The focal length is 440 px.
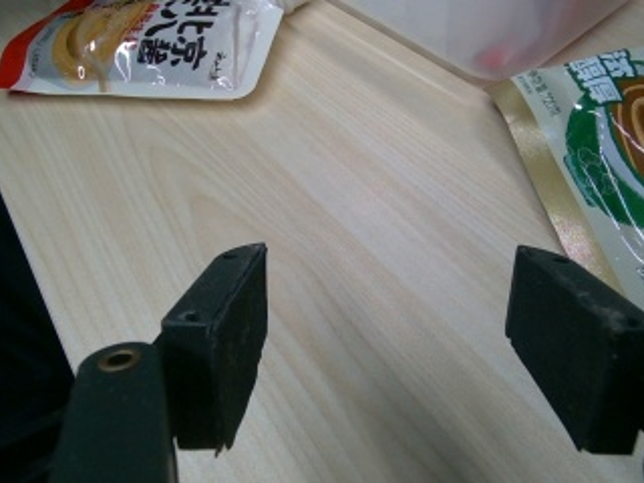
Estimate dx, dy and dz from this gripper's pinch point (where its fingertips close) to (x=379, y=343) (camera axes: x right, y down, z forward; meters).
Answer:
(0.003, 0.026, 0.027)

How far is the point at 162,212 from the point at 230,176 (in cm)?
3.2

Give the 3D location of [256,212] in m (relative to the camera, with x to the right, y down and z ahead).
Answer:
(-0.026, -0.012, 0.177)

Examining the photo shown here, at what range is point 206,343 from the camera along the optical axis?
6.7 centimetres

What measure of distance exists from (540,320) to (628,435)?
2.3cm

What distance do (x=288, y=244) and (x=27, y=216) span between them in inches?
4.96

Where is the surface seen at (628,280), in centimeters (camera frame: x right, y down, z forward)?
(9.3, 1.2, 12.7)

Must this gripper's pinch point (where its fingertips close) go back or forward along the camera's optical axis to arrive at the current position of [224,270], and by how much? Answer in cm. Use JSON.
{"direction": "back", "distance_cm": 2.7}

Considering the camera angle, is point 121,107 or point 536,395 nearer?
point 536,395

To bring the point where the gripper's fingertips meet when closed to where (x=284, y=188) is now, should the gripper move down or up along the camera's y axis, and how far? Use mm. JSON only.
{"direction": "up", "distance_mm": 28}

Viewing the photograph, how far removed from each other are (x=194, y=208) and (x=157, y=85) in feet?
0.276

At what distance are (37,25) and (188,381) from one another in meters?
0.296

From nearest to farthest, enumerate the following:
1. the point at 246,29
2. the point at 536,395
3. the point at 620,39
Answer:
the point at 536,395
the point at 620,39
the point at 246,29

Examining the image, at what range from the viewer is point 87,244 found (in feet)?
0.612

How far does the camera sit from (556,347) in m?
0.078

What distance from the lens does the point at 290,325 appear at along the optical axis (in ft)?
0.487

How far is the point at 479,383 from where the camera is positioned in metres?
0.126

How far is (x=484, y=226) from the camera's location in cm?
15.3

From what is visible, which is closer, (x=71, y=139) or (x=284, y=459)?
(x=284, y=459)

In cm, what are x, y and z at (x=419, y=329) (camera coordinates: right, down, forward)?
(3.1, 2.8, 13.8)

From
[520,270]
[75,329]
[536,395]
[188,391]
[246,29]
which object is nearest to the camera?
[188,391]

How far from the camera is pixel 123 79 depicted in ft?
0.781

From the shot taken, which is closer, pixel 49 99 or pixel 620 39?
pixel 620 39

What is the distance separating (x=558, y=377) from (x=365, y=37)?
0.198 m

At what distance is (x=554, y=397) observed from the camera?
78mm

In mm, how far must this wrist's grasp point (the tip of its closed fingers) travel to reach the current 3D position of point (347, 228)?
54

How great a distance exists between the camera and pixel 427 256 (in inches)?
5.96
